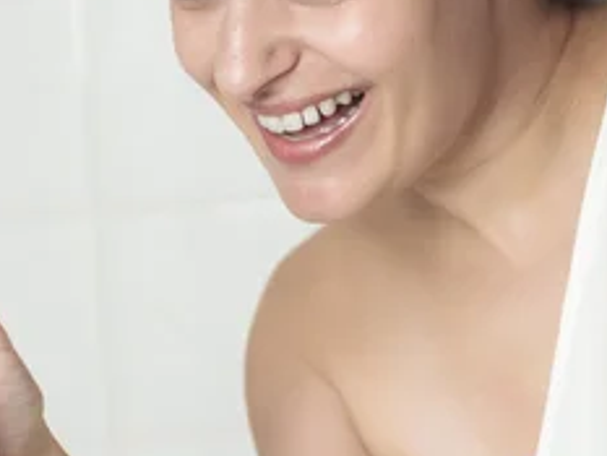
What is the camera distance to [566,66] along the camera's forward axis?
1047 mm

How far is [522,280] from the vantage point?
3.51 feet

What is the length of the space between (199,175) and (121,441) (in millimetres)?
248

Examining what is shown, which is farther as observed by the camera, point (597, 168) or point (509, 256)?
point (509, 256)

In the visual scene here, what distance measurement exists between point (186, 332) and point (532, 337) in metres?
0.58

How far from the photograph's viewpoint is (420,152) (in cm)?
96

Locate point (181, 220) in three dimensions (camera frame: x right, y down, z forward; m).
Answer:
(-0.11, -0.01, 1.57)

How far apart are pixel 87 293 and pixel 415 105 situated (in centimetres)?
69

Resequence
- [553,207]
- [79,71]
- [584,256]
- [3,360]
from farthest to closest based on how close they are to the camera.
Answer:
[79,71] > [553,207] > [3,360] > [584,256]

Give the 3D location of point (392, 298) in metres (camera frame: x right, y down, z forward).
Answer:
(0.06, 0.04, 1.13)

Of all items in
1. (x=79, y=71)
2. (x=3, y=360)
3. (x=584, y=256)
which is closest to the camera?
(x=584, y=256)

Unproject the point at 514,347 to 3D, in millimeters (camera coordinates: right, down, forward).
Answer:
(126, 72, 1067)

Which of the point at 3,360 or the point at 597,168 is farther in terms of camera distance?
the point at 3,360

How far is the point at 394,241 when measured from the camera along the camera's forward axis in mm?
1133

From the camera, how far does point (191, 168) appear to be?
1.55 meters

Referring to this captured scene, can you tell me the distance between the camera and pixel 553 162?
3.46ft

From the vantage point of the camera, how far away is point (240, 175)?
5.11 feet

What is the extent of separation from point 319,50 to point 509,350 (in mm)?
252

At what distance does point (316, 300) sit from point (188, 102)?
0.42m

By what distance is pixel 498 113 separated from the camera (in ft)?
3.39

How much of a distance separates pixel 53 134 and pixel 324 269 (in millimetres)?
459

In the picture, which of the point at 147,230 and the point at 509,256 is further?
the point at 147,230

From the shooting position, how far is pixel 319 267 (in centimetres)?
118
